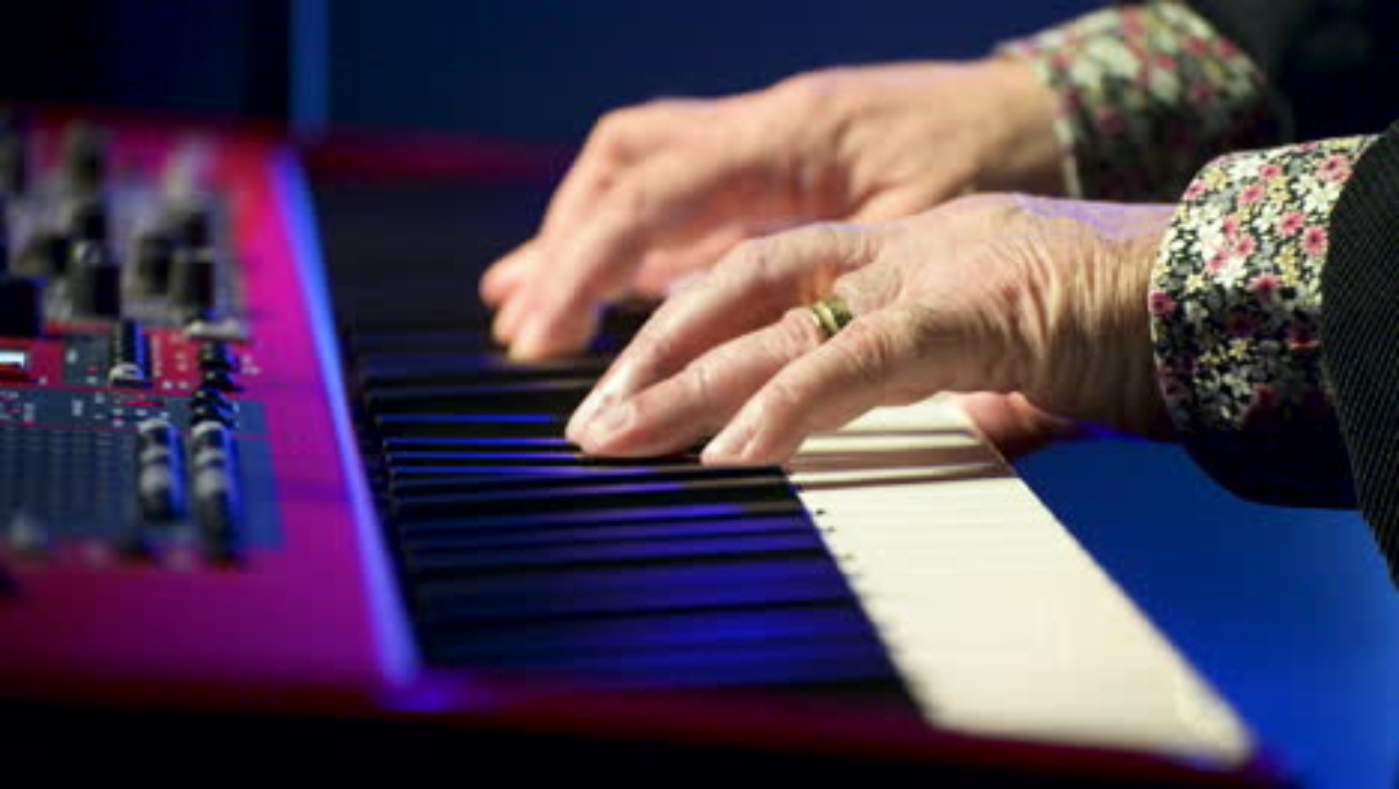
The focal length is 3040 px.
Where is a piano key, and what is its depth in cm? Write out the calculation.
Location: (721, 664)
Endpoints: (479, 664), (886, 661)
Span in pixels = √((886 - 479)² + (664 - 661)²) = 407 px
Physical span ≈ 8.5 cm
Depth = focal length · physical span / span in pixels = 3040 · 8.5 / 407 = 63.5 cm
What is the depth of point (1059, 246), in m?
0.852
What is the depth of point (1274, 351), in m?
0.825
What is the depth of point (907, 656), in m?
0.644
